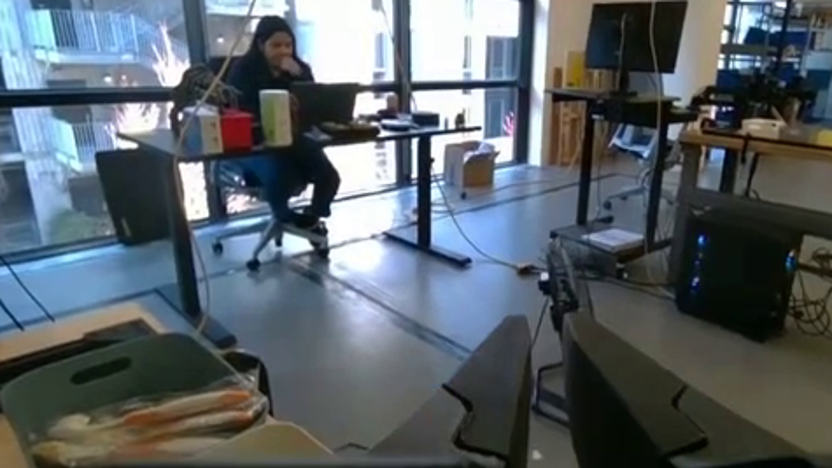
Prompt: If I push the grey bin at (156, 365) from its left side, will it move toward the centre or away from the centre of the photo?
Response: toward the centre

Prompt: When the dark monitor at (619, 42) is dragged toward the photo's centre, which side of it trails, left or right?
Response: right

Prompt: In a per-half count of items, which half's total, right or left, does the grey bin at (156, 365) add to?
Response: left

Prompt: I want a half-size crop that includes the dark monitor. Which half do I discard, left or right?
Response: left

